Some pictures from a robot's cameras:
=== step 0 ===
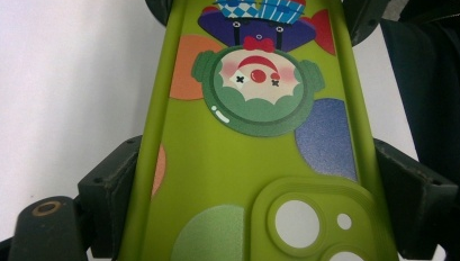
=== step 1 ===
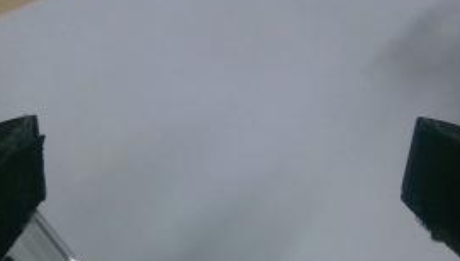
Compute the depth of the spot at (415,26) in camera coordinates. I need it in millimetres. Roughly 386 millimeters.
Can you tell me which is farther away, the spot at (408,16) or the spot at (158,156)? The spot at (408,16).
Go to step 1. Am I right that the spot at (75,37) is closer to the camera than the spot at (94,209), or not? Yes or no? No.
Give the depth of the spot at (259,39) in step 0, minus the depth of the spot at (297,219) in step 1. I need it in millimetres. -146 millimeters.
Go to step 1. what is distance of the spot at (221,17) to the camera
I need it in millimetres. Roughly 351 millimeters.
